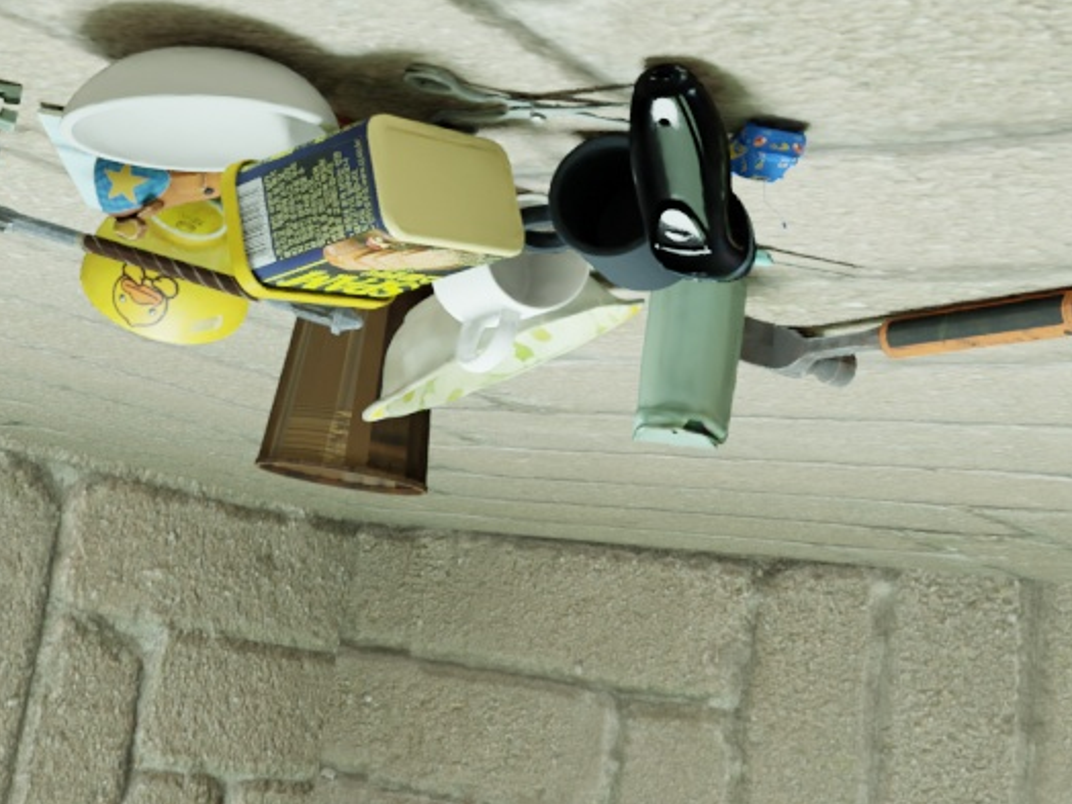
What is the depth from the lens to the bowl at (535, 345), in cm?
133.9
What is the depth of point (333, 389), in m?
1.37
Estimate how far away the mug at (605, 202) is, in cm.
105.3
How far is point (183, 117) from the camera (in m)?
0.98
